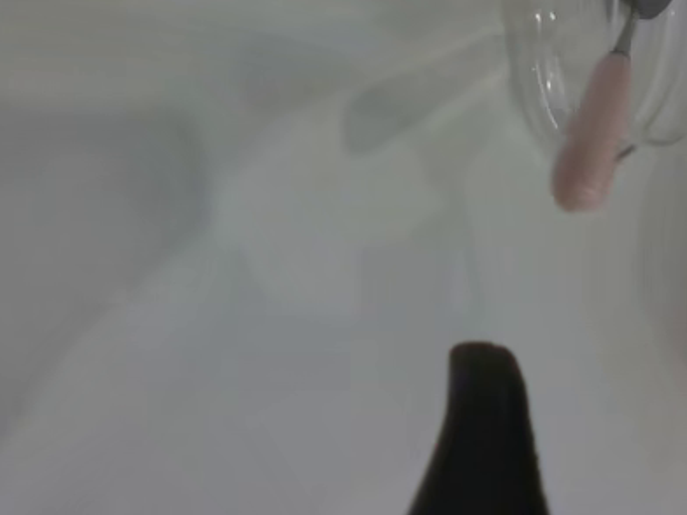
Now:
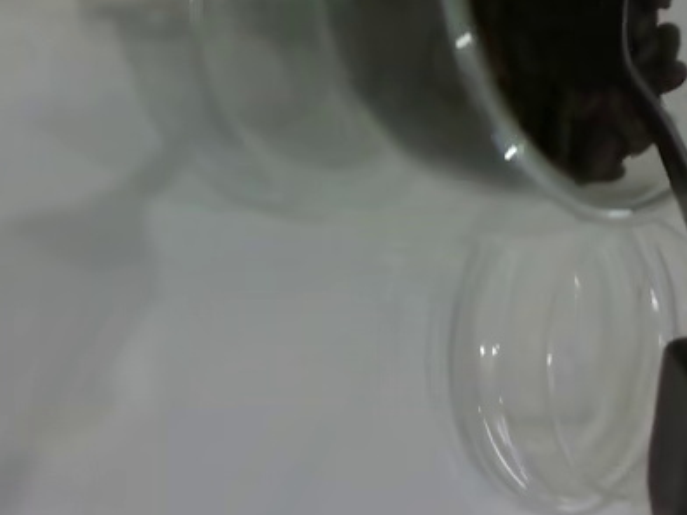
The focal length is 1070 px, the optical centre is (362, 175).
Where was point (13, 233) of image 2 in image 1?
out of view
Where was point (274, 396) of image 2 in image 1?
out of view
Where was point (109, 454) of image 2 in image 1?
out of view
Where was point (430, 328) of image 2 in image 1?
out of view
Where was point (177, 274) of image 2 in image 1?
out of view
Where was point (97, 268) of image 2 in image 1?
out of view
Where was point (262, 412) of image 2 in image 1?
out of view
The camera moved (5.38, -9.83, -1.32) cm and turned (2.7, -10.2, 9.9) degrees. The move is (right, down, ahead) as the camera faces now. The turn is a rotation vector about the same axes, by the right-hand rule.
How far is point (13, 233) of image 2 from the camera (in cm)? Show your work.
Match in image 1: out of view, so can't triangulate
Depth by eye ≈ 19.5 cm
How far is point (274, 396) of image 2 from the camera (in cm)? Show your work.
Match in image 1: out of view, so can't triangulate
Depth by eye ≈ 23.2 cm
